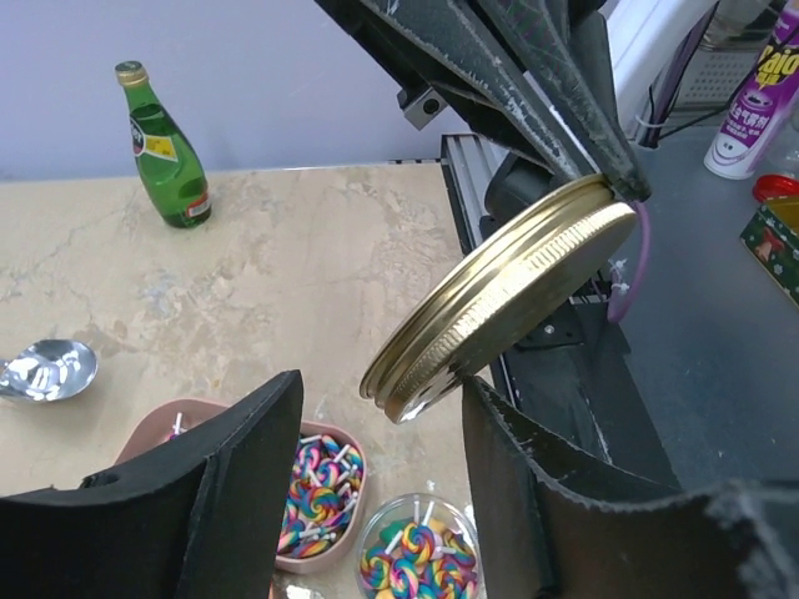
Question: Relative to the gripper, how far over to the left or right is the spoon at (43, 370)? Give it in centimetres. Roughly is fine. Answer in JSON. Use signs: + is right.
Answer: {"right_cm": -31}

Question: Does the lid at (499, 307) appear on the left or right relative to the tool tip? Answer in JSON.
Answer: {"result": "right"}

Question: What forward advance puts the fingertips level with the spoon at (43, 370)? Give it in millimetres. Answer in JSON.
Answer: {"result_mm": 162}

